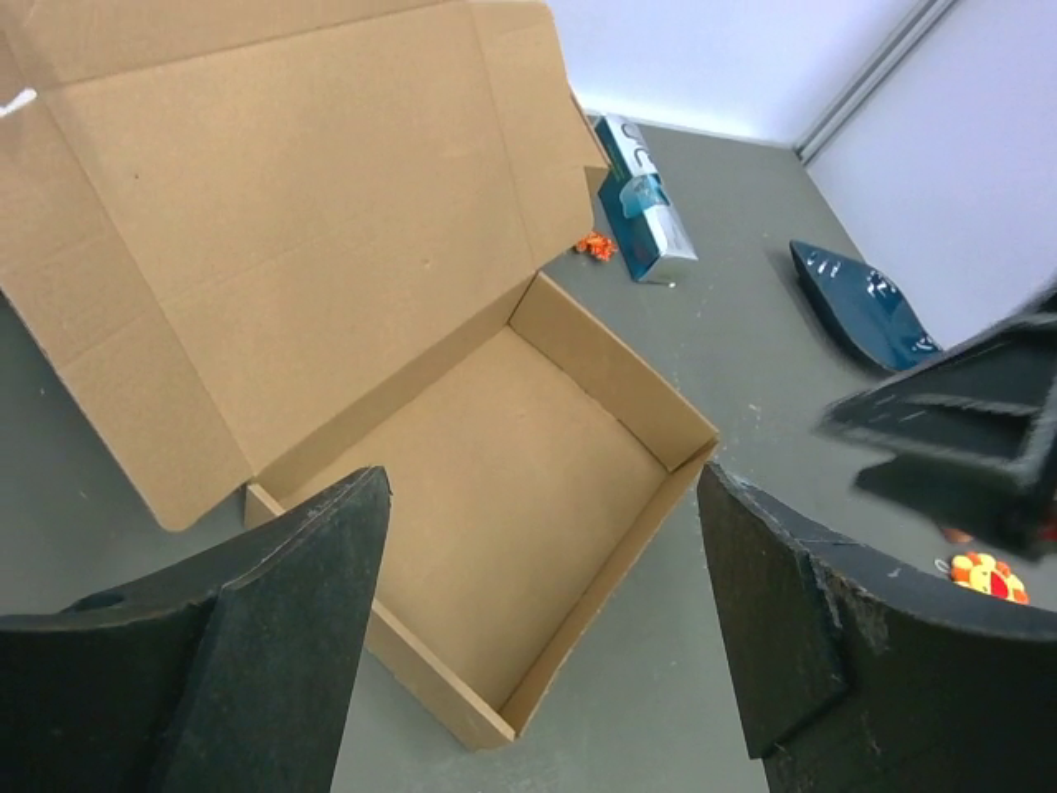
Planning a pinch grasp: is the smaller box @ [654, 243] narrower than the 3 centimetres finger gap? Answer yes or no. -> no
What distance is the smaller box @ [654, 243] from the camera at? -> Roughly 60.4 centimetres from the viewpoint.
